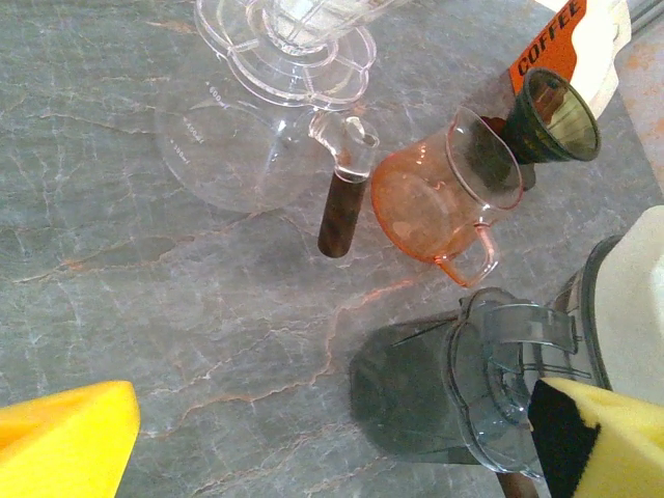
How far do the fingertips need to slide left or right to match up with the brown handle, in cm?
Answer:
Right: 0.6 cm.
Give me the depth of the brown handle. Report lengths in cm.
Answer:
24.3 cm.
